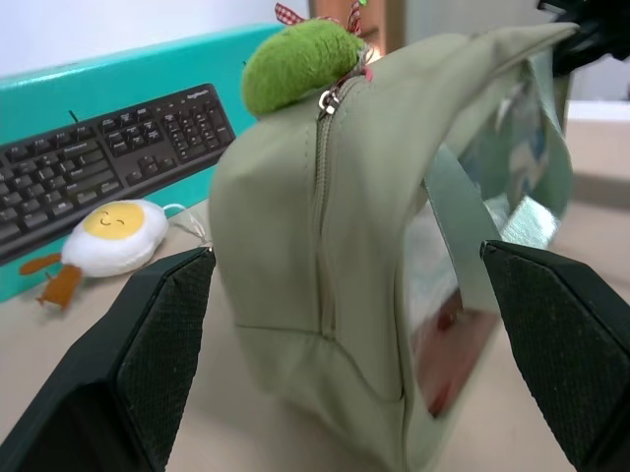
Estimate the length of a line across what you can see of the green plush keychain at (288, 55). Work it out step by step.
Real span ≈ 5.1 cm
Edges: (246, 64), (361, 40)
Span in pixels = sqrt((361 - 246)^2 + (64 - 40)^2) = 117 px
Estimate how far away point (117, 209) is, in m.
0.338
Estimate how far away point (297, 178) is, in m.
0.129
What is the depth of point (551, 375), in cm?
7.5
